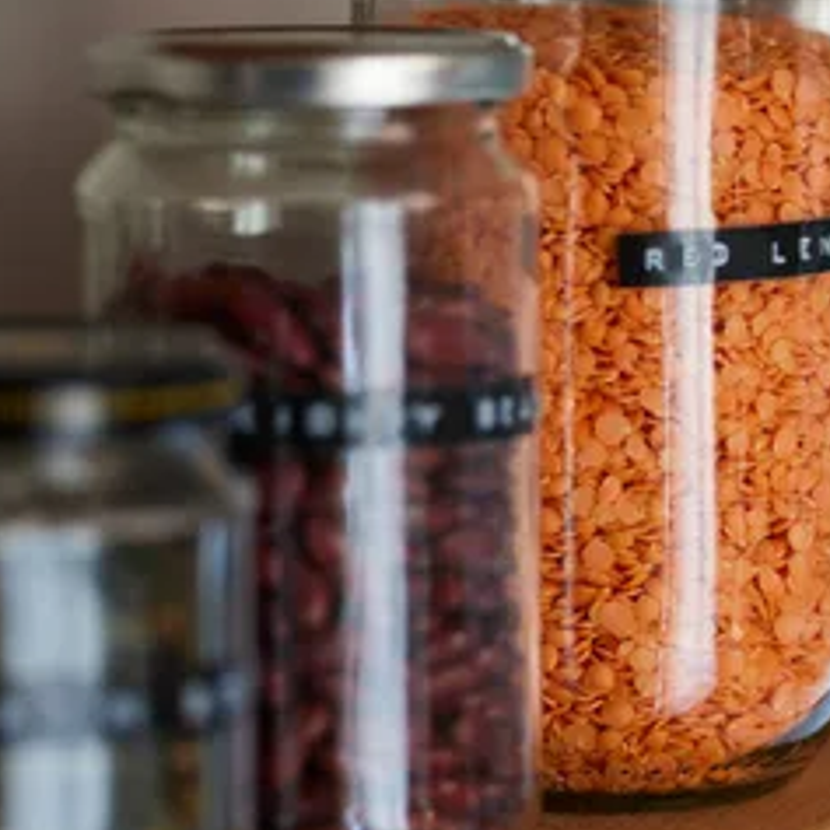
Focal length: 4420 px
how long is the thing, the silver metal screw lid at [313, 68]
In m, please. Answer: I'd guess 0.073 m.
Depth to the jar of dark red kidney beans at [355, 415], please. In m, please. Answer: 0.750 m from the camera.
